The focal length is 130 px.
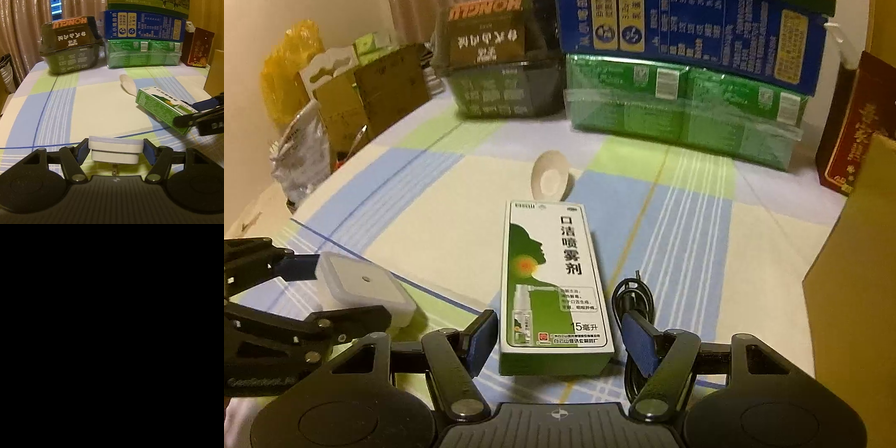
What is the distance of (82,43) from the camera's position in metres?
0.321

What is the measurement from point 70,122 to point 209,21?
0.910 m

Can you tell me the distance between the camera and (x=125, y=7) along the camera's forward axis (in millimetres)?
268

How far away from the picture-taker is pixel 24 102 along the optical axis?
28.4 cm

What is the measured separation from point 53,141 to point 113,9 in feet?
1.159

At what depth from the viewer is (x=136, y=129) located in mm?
218

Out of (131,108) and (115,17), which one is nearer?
(131,108)

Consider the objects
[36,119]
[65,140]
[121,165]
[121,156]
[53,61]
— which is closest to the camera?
[121,156]

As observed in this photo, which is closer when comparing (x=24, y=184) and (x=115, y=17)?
(x=24, y=184)

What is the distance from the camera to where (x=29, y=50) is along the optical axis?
105.3 cm

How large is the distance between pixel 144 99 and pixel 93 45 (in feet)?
0.763

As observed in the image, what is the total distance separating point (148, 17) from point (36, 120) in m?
0.403

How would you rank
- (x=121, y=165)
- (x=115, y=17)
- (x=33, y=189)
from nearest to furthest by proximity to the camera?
(x=33, y=189)
(x=121, y=165)
(x=115, y=17)

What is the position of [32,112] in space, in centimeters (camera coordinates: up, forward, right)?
(-0.2, 25.5, -18.1)

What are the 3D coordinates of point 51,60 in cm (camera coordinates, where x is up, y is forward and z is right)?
(15.1, 32.9, -17.9)

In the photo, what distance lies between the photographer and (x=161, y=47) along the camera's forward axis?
0.357 m

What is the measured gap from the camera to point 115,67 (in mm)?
389

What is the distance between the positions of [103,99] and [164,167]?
227mm

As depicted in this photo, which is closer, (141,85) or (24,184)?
(24,184)

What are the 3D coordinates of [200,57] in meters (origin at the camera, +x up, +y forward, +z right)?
(0.213, 0.382, 0.347)

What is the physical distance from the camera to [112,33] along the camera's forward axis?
31.9cm

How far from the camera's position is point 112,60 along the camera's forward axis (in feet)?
1.207

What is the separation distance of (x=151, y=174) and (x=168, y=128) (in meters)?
0.174
